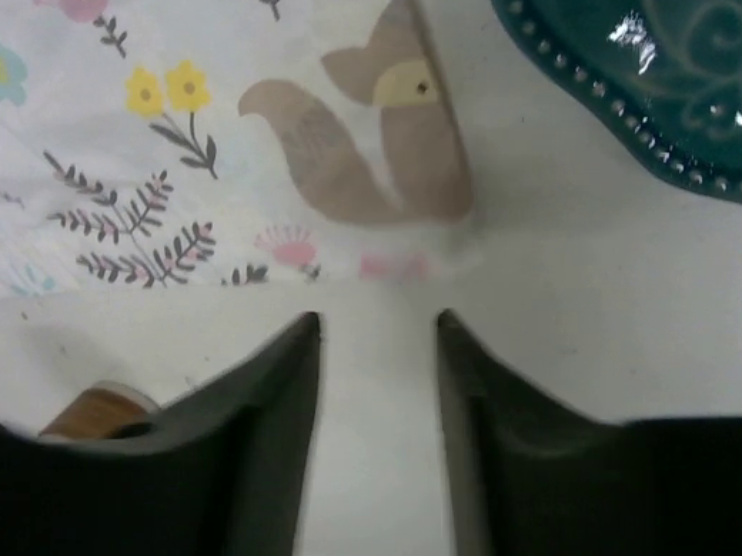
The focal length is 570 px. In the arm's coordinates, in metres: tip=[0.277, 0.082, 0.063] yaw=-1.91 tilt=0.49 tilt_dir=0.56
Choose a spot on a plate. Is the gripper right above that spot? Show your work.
Plate: pixel (691, 20)
Going straight down, the gripper lands at: (425, 249)
Offset right in the image ≈ 0.058 m
Offset up in the image ≈ 0.075 m
Image right, in the arm's axes = (cos(yaw), sin(yaw)) = (cos(-1.91), sin(-1.91)) = (-0.333, -0.943)
Image up, in the arm's axes = (-sin(yaw), cos(yaw)) = (0.943, -0.333)
Move = offset right * image right + offset up * image up = 0.058 * (-0.333, -0.943) + 0.075 * (0.943, -0.333) = (0.051, -0.080) m
Goal = tip + move = (0.277, 0.082) + (0.051, -0.080) = (0.328, 0.002) m
Distance to move = sqrt(0.051^2 + (-0.080)^2) = 0.095 m
Lined up (within 0.02 m)? 0.095 >= 0.02, so no
